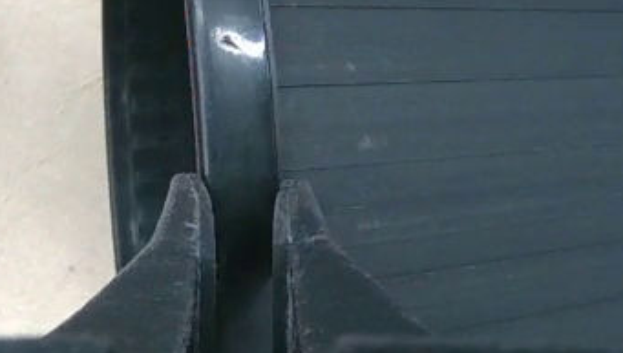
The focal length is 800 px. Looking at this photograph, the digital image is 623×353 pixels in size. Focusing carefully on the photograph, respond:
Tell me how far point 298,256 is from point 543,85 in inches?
3.49

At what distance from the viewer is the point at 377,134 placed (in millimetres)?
154

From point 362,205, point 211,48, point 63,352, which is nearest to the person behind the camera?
point 63,352

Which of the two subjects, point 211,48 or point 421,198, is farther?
point 421,198

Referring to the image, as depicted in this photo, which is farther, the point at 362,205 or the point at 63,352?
the point at 362,205

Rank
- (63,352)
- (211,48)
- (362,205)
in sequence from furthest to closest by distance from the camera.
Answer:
(362,205)
(211,48)
(63,352)

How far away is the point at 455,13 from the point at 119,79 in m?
0.149

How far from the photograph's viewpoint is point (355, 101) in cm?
15.2

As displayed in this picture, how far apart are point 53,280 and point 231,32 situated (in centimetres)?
25.8

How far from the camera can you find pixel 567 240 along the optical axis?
0.173 metres

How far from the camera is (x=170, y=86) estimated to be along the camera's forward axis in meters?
0.280

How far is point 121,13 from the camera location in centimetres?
26.8

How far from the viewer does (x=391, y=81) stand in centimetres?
15.6

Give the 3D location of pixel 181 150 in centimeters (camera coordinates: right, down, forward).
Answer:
(-4.7, -1.0, 28.5)

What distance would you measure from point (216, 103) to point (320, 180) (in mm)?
27

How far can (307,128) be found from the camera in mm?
147

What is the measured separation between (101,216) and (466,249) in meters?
0.238

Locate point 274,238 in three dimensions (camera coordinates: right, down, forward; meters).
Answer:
(-0.005, 0.008, 0.110)

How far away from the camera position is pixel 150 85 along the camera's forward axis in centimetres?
27.9

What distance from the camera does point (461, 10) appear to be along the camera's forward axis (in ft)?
0.537

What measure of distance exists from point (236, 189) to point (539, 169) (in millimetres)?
70

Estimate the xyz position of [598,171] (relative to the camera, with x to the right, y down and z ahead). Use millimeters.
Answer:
(61, -2, 176)

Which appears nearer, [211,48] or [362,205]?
[211,48]
